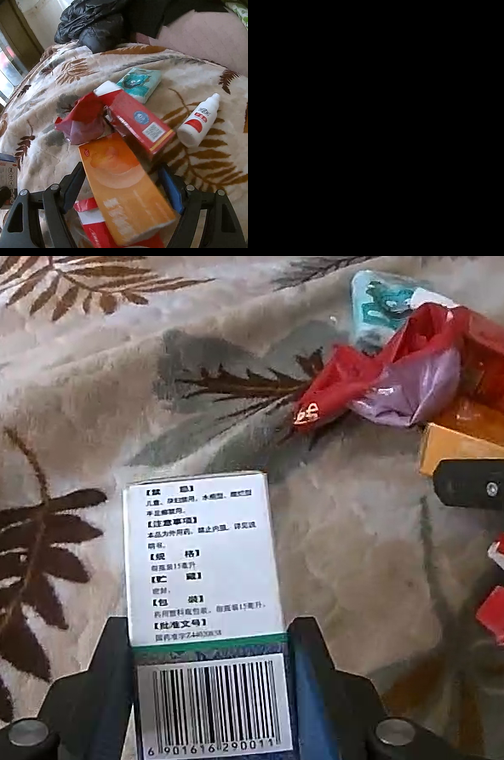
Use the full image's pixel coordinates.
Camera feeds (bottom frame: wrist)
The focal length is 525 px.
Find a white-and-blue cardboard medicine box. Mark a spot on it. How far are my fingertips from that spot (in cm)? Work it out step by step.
Where the fingertips would meet: at (212, 633), depth ≈ 13.1 cm
White-and-blue cardboard medicine box: at (207, 603), depth ≈ 11.1 cm
Ahead = object depth - fingertip depth = 11.1 - 13.1 = -2.0 cm
Right of the fingertips ≈ -0.1 cm
Down from the fingertips ≈ -1.2 cm
Straight-line distance = sqrt(ahead^2 + right^2 + down^2) = sqrt((-2.0)^2 + (-0.1)^2 + (-1.2)^2) = 2.3 cm
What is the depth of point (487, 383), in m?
0.215
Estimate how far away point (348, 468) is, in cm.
22.7
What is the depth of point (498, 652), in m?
0.176
